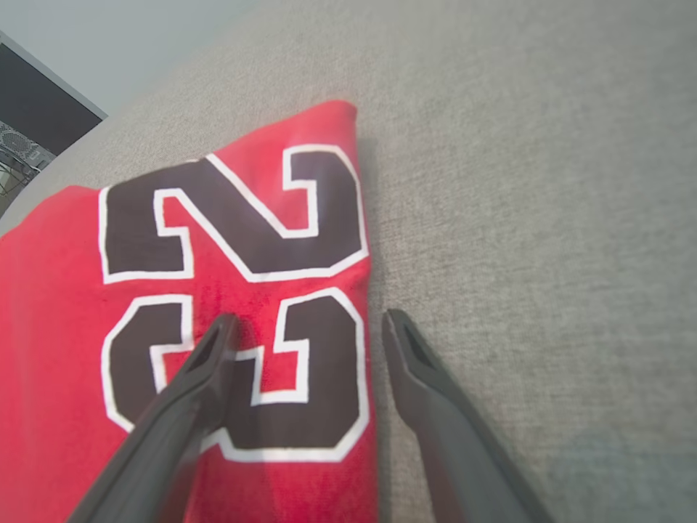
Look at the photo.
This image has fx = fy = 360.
Looking at the spot at pixel (622, 56) and the spot at pixel (90, 68), the one further back is the spot at pixel (90, 68).
Looking at the spot at pixel (531, 423) and the spot at pixel (408, 261), the one further back is the spot at pixel (408, 261).
Looking at the spot at pixel (597, 152) and the spot at pixel (418, 144), the one further back is the spot at pixel (418, 144).
